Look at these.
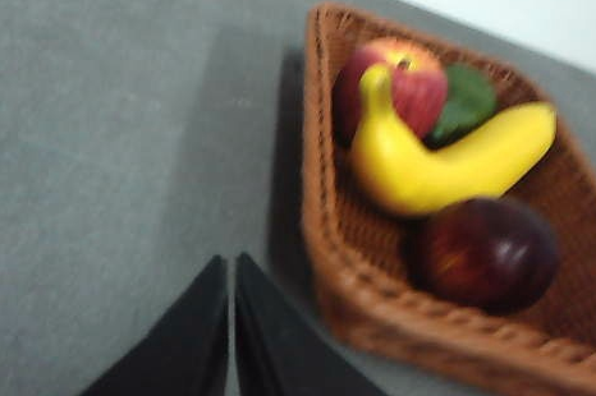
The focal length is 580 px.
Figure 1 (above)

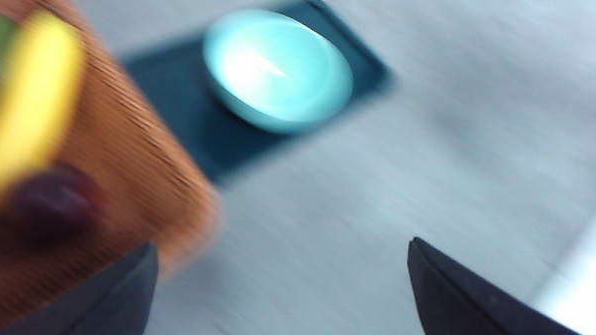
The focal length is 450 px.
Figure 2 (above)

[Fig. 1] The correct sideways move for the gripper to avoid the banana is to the left.
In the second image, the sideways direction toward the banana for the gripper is left.
